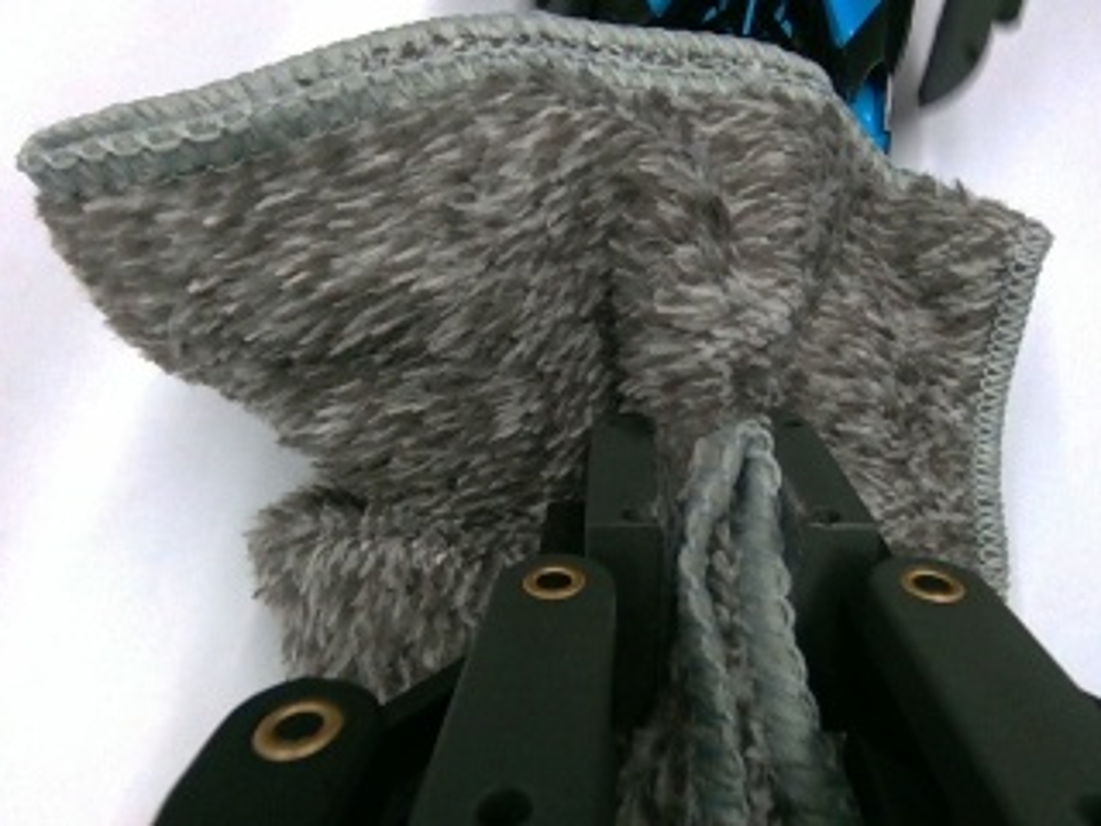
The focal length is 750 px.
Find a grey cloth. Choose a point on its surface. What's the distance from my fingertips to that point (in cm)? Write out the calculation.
Where the fingertips would meet: pixel (694, 462), depth: about 11.4 cm
Grey cloth: pixel (590, 311), depth: about 9.7 cm
Forward = object depth - fingertip depth = 9.7 - 11.4 = -1.7 cm
Right of the fingertips: about -1.5 cm
Down from the fingertips: about -2.1 cm
Distance = sqrt(forward^2 + right^2 + down^2) = sqrt((-1.7)^2 + (-1.5)^2 + (-2.1)^2) = 3.1 cm
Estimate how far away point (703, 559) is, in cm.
8.1
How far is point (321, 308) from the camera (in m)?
0.088
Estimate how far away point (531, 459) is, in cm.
10.3
